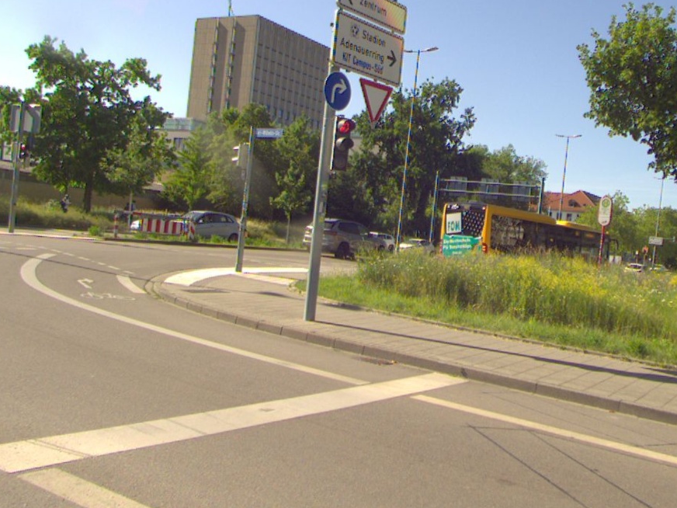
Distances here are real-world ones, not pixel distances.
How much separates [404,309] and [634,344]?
420 centimetres

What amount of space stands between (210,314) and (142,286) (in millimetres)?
3634

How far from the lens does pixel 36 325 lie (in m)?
9.90

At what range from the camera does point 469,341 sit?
11.8 m

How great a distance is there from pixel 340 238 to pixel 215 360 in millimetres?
26651

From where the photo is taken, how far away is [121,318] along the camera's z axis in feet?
36.9

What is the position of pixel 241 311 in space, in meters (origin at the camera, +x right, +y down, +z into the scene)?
(-1.58, 0.91, 12.81)

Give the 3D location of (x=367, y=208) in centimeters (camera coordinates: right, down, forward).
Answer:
(312, -455, 7905)

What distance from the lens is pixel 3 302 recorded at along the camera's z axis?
37.8ft

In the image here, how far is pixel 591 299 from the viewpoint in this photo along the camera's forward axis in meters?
13.3

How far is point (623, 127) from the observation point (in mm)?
25952

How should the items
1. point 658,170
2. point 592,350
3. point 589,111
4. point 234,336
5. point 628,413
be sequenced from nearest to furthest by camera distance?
point 628,413, point 234,336, point 592,350, point 658,170, point 589,111

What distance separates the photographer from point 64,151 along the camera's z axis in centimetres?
5082

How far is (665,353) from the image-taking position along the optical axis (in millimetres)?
11257

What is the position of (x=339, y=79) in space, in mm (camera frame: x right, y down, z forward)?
(44, -2643, 12105)

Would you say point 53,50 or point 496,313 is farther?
point 53,50

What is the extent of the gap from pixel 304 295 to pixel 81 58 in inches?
1691

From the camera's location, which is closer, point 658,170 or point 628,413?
point 628,413

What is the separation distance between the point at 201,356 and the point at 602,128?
21.6 meters

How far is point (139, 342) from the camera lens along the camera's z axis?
9.43 meters

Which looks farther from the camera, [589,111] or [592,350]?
[589,111]

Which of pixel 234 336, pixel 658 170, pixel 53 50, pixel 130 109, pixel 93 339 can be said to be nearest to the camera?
pixel 93 339

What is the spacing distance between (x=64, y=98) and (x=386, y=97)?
46436mm
